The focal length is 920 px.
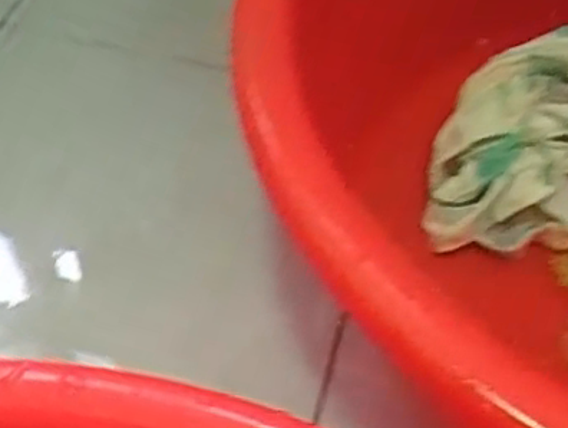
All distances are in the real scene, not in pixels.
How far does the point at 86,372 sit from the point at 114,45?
448 millimetres

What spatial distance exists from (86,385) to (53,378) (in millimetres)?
12

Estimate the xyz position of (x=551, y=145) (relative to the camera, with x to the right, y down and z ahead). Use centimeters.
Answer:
(15.7, -4.0, 54.2)

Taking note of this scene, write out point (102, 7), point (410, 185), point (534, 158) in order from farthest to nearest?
point (410, 185) > point (102, 7) > point (534, 158)

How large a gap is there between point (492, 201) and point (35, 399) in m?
0.315

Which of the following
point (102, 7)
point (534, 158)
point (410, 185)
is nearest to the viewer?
point (534, 158)

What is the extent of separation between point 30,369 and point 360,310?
0.131m

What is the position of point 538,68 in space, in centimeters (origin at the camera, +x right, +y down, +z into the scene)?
(15.7, -9.0, 57.0)

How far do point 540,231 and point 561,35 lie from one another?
0.425ft

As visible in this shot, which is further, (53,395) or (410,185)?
(410,185)

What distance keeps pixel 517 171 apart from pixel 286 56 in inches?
8.02

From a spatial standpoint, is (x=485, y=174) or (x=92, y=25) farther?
(x=92, y=25)

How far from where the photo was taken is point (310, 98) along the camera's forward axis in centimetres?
69.8

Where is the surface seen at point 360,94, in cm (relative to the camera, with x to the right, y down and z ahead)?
(5.9, -9.2, 70.7)

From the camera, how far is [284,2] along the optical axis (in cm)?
61.3

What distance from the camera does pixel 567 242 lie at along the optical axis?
0.539 metres

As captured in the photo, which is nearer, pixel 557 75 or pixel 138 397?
pixel 138 397

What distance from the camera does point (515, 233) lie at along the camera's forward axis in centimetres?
53.3

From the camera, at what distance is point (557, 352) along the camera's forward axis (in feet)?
1.617

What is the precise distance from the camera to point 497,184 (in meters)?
0.530

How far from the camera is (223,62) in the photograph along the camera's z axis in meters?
0.641

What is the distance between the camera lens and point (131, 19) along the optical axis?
690 mm

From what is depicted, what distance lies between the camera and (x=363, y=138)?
745 millimetres
